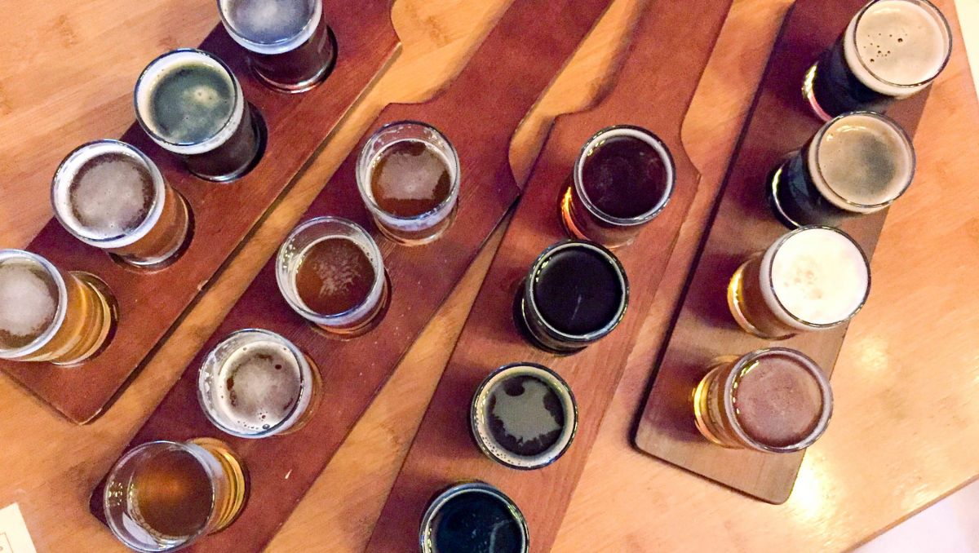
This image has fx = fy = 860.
### Camera distance of the glass rim at x=124, y=236, in centimetres?
The glass rim at x=124, y=236 sits about 45.3 cm away.

### What's the depth to point x=710, y=224, in centimetres?
The camera is 52.0 cm from point x=710, y=224.

### So how far away from us is the beer tasting glass at x=843, y=172 in this picture, in centimetres?
51.4 cm.

### Tell me the distance from the viewpoint to the amber beer at x=764, y=401. Report lengths in centimetres.
Around 48.7 cm.

